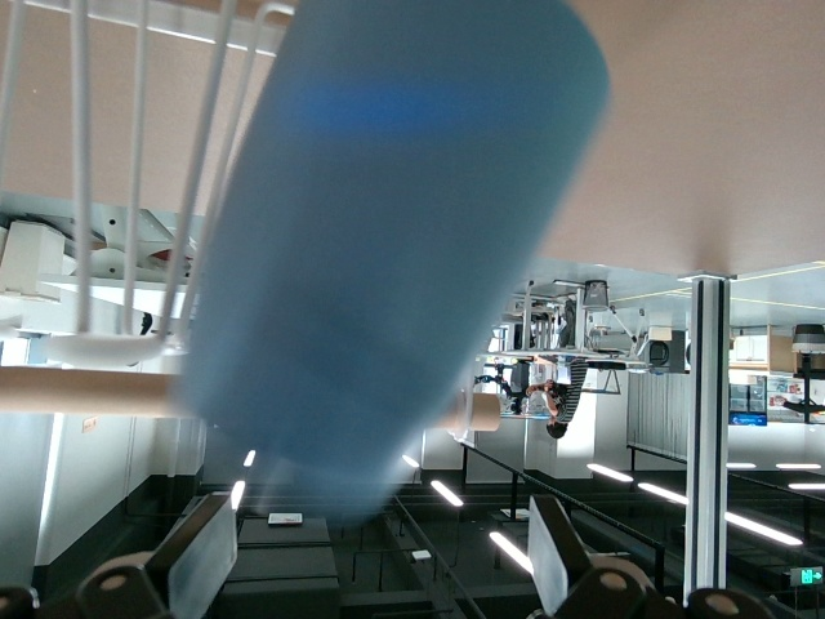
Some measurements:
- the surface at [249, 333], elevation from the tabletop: 145 millimeters
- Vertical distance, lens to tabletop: 149 millimeters
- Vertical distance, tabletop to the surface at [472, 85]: 89 millimeters
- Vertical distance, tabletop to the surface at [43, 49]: 0 millimeters
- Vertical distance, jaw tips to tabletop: 196 millimeters
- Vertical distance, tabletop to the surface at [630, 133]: 0 millimeters
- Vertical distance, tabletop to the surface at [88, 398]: 165 millimeters
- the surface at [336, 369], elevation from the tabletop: 151 millimeters
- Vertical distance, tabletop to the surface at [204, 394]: 159 millimeters
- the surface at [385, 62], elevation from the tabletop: 86 millimeters
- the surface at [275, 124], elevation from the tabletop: 99 millimeters
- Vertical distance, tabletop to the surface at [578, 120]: 90 millimeters
